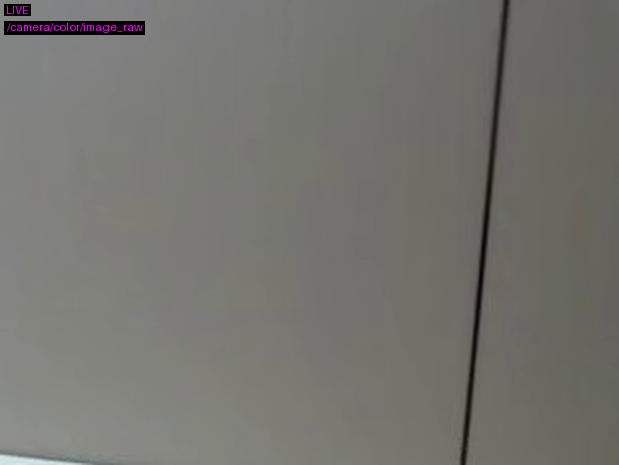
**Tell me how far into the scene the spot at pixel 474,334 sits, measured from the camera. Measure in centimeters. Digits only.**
50.1

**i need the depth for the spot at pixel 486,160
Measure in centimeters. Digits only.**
47.5

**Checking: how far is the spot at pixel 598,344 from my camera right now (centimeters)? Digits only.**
48.5

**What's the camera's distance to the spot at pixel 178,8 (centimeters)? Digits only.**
49.2

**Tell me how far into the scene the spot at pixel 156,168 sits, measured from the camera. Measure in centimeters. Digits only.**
51.8

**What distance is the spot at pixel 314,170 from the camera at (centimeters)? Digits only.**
49.7

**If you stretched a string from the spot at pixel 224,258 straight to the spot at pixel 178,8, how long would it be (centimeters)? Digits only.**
15.7

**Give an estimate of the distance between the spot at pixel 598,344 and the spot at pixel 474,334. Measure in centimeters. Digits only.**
7.9

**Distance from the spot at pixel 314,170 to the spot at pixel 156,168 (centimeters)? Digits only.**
10.3

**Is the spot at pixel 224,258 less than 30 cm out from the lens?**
No.

